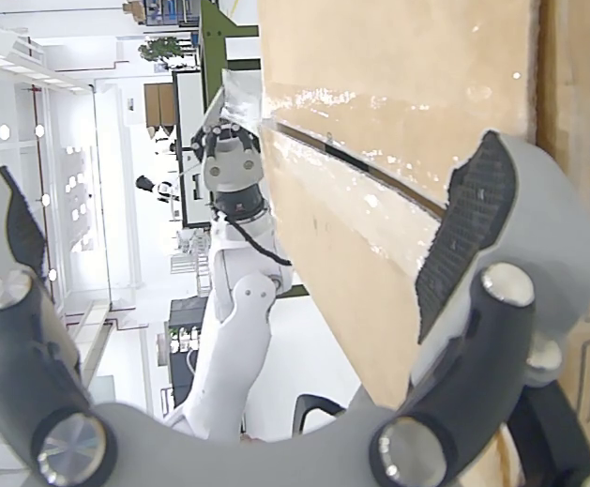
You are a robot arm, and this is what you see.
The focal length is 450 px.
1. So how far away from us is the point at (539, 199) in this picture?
85 mm
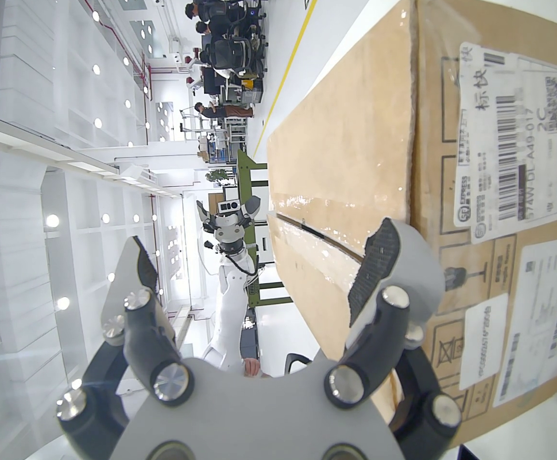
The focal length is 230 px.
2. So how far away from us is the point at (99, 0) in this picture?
4049 mm
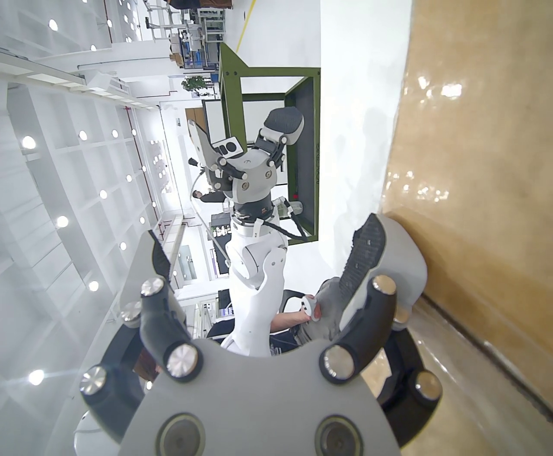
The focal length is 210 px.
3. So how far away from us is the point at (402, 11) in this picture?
209 mm
